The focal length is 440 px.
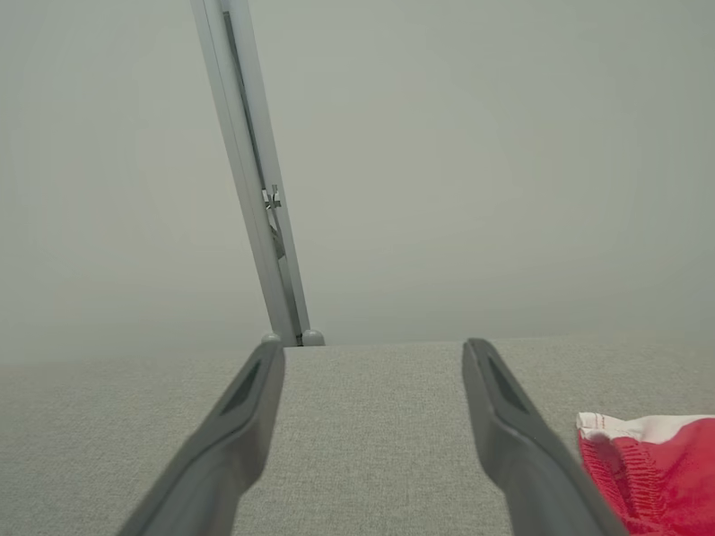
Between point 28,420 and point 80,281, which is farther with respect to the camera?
point 80,281

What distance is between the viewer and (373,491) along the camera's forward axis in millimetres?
278

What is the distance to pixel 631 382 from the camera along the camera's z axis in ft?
1.201

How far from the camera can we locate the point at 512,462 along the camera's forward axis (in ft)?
0.258

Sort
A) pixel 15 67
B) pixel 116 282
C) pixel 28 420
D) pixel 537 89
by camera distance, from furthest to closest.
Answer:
pixel 116 282 > pixel 15 67 > pixel 537 89 > pixel 28 420

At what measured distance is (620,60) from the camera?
55.5 centimetres

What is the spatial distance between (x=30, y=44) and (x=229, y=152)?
32.6 cm

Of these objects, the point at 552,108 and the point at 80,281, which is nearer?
the point at 552,108

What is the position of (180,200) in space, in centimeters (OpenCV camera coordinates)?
(-28.3, -10.7, 71.6)

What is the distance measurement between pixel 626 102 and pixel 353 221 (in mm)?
408

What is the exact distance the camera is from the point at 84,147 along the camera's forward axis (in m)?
0.700

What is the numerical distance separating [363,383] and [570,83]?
47.5 cm

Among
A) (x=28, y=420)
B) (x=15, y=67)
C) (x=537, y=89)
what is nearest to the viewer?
(x=28, y=420)

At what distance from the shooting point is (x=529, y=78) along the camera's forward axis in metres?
0.582

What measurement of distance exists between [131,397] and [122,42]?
1.662ft

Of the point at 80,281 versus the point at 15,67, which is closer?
the point at 15,67

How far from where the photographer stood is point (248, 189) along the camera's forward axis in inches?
27.51

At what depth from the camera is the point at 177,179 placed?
0.703 metres

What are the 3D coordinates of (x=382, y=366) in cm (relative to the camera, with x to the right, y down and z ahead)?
(2.4, 9.6, 42.7)

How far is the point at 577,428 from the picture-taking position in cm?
31.1

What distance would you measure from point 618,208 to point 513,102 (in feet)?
0.706

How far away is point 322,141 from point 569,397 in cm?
47.9

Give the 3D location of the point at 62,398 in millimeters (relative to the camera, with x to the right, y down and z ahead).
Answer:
(-292, 130, 434)
